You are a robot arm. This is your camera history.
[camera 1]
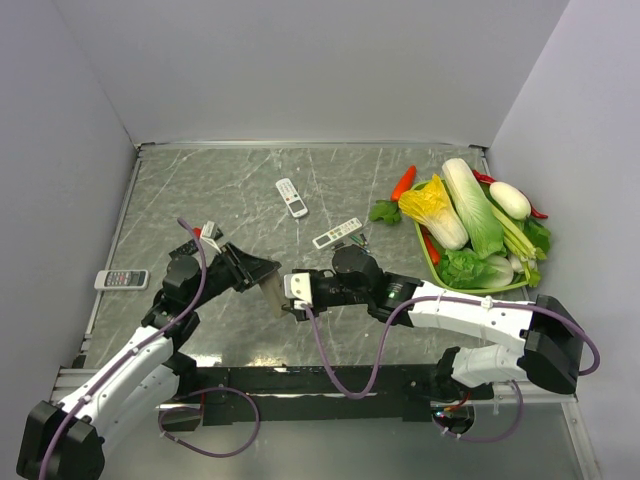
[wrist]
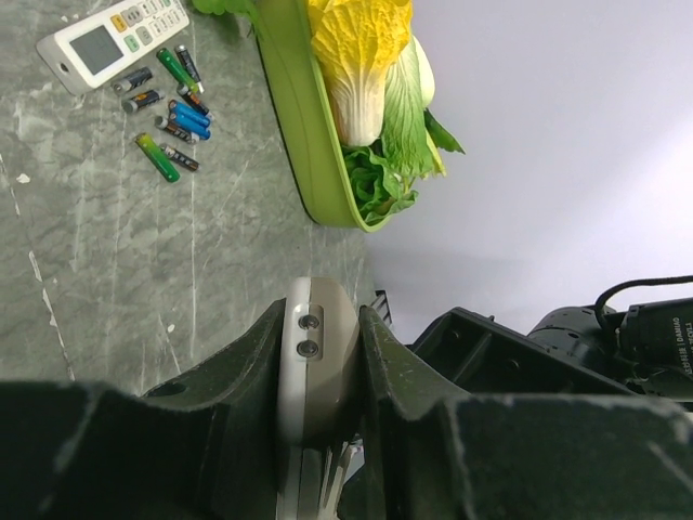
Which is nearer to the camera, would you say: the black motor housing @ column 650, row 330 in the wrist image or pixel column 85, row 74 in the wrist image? black motor housing @ column 650, row 330 in the wrist image
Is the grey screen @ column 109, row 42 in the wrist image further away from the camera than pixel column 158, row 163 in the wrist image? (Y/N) N
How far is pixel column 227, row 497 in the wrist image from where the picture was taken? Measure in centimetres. 6.7
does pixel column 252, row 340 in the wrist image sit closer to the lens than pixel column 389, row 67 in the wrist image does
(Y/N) Y
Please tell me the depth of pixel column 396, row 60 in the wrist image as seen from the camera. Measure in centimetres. 49.6
